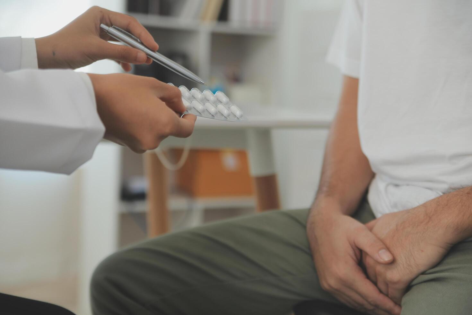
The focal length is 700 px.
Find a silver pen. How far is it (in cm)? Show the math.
Location: (150, 52)
Endpoints: (101, 24), (205, 84)
Size in the image = √((205 − 101)² + (84 − 24)²) = 120 px
Real size ≈ 13.7 cm
Distance = focal length × real size ÷ size in the image = 700 × 13.7 ÷ 120 = 79.9 cm
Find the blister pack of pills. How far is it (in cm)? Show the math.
Location: (210, 104)
Endpoints: (170, 83), (247, 120)
Size in the image = √((247 − 170)² + (120 − 83)²) = 85 px
Real size ≈ 9.5 cm
Distance = focal length × real size ÷ size in the image = 700 × 9.5 ÷ 85 = 78.2 cm
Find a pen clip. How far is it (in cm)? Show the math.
Location: (127, 33)
Endpoints: (112, 26), (142, 42)
Size in the image = √((142 − 112)² + (42 − 26)²) = 34 px
Real size ≈ 3.9 cm
Distance = focal length × real size ÷ size in the image = 700 × 3.9 ÷ 34 = 80.3 cm
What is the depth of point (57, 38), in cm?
83.9
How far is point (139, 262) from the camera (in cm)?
100.6
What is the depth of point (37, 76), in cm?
67.4
